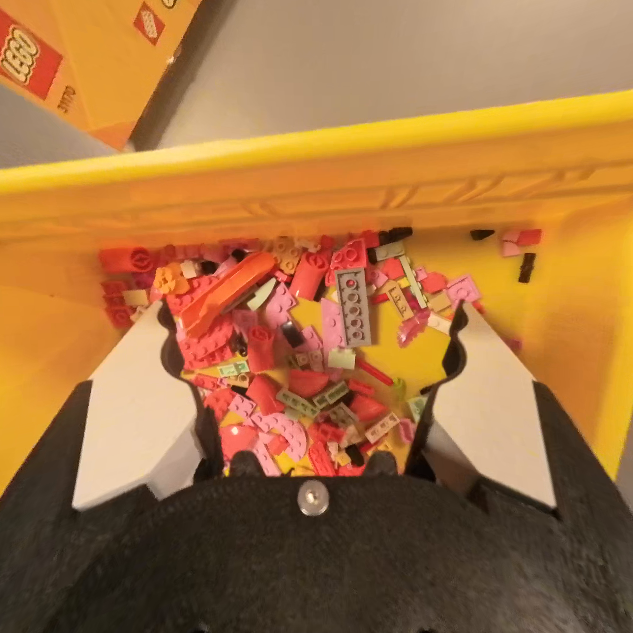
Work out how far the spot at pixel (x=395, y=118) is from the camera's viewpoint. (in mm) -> 140 mm or so.
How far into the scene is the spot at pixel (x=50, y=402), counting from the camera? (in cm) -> Maybe 14.6 cm.
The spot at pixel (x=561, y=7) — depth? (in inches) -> Looks like 4.8 in.
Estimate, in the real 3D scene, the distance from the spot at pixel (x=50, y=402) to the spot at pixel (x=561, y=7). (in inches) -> Around 12.6 in.
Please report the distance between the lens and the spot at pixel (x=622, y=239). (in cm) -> Maybe 10.2 cm.
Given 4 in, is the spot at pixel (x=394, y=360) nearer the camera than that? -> No
